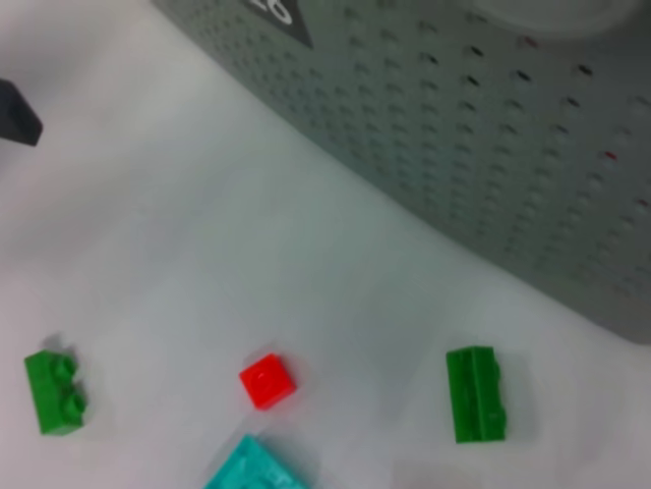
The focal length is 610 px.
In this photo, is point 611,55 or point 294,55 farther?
point 294,55

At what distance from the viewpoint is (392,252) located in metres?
0.25

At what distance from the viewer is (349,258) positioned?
25.2 centimetres

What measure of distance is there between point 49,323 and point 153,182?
0.07m

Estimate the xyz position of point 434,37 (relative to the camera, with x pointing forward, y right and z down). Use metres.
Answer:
(0.123, 0.020, -0.042)

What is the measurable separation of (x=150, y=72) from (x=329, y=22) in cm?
17.0

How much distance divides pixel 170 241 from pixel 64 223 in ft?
0.17

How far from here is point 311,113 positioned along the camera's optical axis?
223mm

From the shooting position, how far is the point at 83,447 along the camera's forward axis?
0.25 meters

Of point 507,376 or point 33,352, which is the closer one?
point 507,376

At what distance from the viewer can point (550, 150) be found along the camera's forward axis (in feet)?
0.43

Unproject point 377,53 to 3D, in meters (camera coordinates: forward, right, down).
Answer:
(0.146, 0.011, -0.046)

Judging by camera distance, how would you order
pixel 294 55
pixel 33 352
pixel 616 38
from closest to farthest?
pixel 616 38, pixel 294 55, pixel 33 352

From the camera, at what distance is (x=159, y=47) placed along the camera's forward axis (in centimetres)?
29.7

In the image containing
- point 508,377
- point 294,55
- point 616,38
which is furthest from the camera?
point 508,377

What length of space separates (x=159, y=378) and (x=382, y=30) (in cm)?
17.5

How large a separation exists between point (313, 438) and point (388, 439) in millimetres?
28

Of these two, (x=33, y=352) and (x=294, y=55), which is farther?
(x=33, y=352)

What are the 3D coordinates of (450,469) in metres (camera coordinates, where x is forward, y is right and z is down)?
(0.223, 0.042, 0.079)

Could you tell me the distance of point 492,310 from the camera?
0.24 meters

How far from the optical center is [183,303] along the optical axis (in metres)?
0.26

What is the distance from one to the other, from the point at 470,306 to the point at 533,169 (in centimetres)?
10.2

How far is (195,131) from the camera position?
282mm
